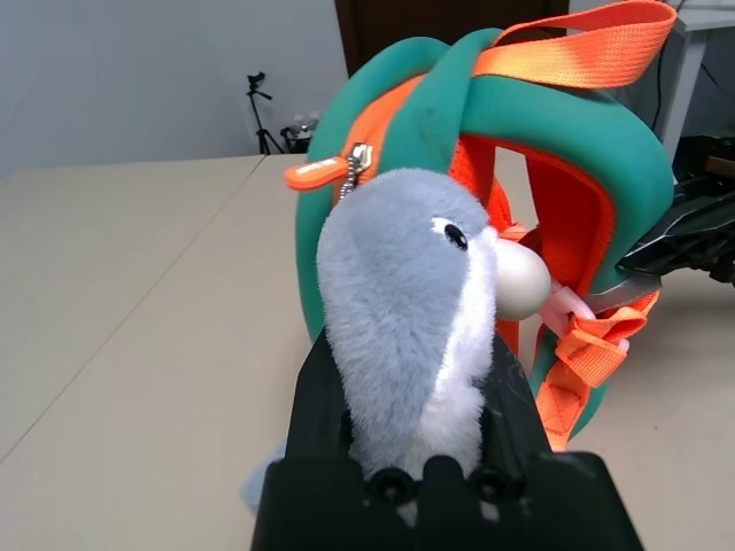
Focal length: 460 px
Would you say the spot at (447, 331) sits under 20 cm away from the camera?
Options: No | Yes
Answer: Yes
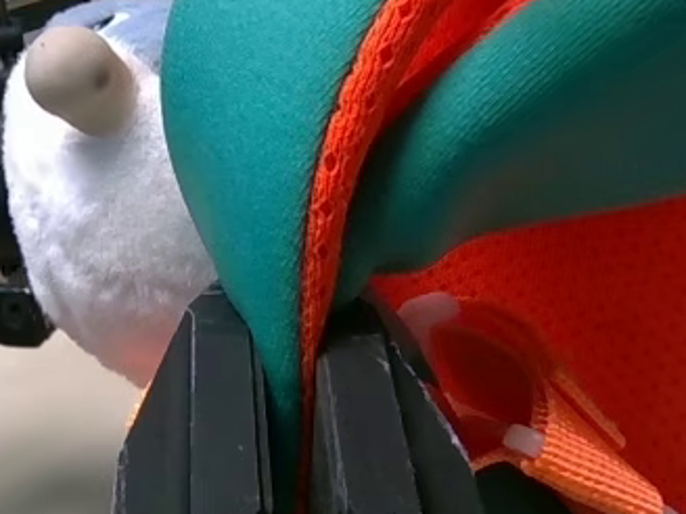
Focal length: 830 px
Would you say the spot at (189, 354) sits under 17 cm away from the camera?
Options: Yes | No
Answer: Yes
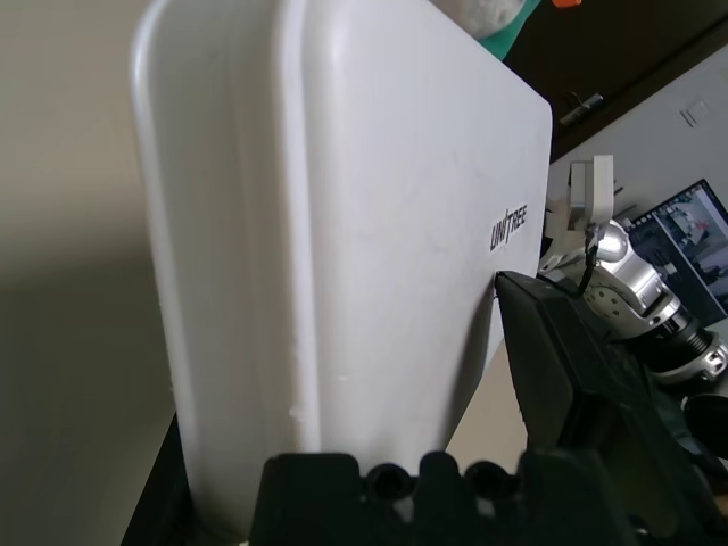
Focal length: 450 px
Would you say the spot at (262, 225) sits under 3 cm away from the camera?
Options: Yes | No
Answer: No
